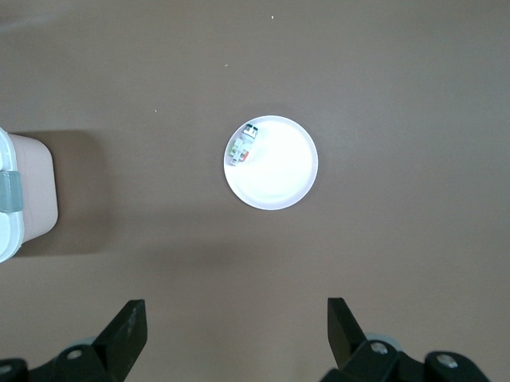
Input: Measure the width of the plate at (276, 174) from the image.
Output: 18.4cm
